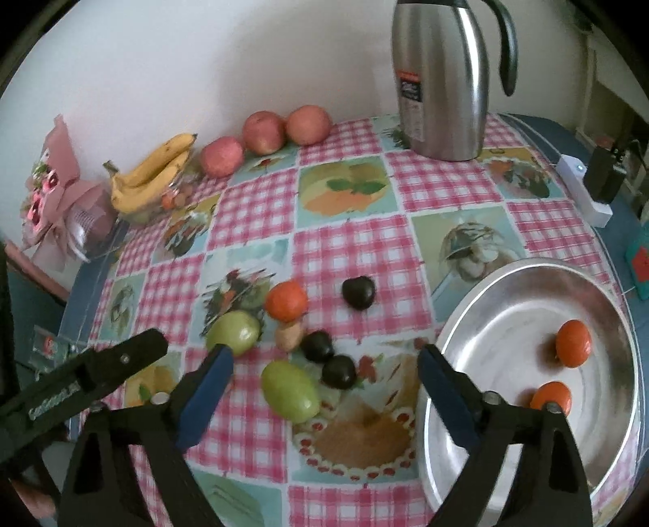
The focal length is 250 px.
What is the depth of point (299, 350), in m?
0.203
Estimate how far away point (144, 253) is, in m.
0.340
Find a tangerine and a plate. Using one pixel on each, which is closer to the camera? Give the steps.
Tangerine: pixel (287, 300), depth ~ 19.9 cm
Plate: pixel (497, 337), depth ~ 16.2 cm
Depths: 16.2 < 19.9
Closer: plate
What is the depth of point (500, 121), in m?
0.293
